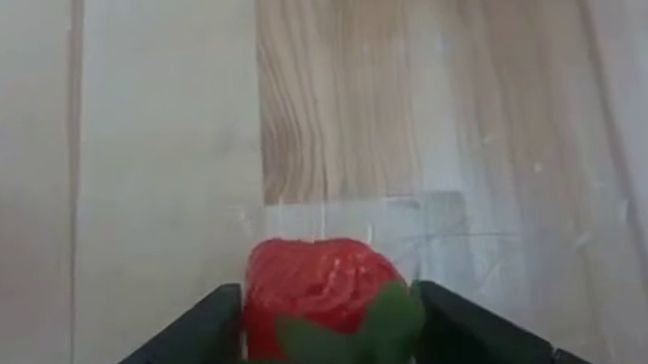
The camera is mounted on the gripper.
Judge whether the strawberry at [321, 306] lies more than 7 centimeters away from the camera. yes
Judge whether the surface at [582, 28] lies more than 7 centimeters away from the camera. yes
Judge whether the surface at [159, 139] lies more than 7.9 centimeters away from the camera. yes
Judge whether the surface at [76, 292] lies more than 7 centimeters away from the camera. yes
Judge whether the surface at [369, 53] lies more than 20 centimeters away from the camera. no
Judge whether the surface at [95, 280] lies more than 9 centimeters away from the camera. yes
